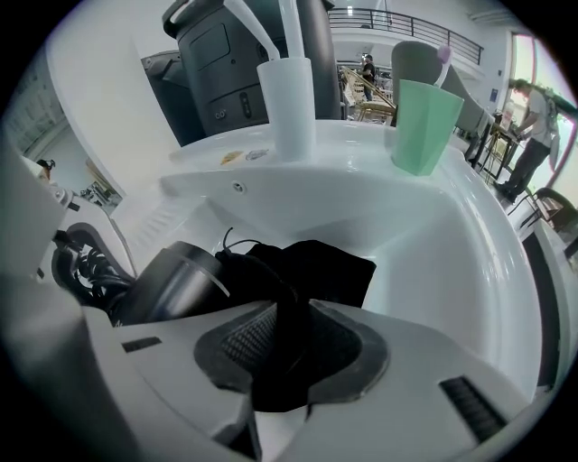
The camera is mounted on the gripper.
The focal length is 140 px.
Between point <372, 193> and point <200, 275>, the one lying at greater depth is point <372, 193>.
Along the camera's viewing axis, point <195, 123> is 42.4 centimetres out.
Going straight from point <234, 226> to point <221, 212> covers 3.9 centimetres.
Seen from the camera, point <234, 226> lies at a depth of 28.0 centimetres.
The picture puts point <284, 141> at a depth of 14.4 centimetres.
The depth at point <221, 212> is 26.6 centimetres.
